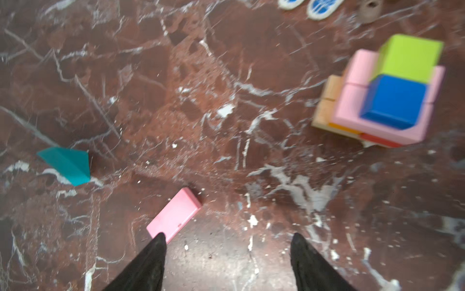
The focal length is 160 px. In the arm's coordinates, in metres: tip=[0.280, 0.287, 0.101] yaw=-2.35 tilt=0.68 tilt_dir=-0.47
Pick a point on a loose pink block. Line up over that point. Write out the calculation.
Loose pink block: at (175, 215)
Going straight down, the gripper lands at: (245, 210)
Gap right in the image ≈ -0.076 m
Gap up in the image ≈ -0.005 m
Image right, in the arm's axes = (cos(yaw), sin(yaw)) = (cos(-2.35), sin(-2.35)) = (-0.703, -0.711)
Image up, in the arm's axes = (-sin(yaw), cos(yaw)) = (0.711, -0.703)
Move = gap right × image right + gap up × image up = -0.076 × (-0.703, -0.711) + (-0.005) × (0.711, -0.703) = (0.050, 0.058) m
New position = tip + move = (0.280, 0.287) + (0.050, 0.058) = (0.330, 0.345) m
Distance to move = √(0.050² + 0.058²) = 0.077 m
Lined up before moving (within 0.02 m)? 0.077 ≥ 0.02, so no
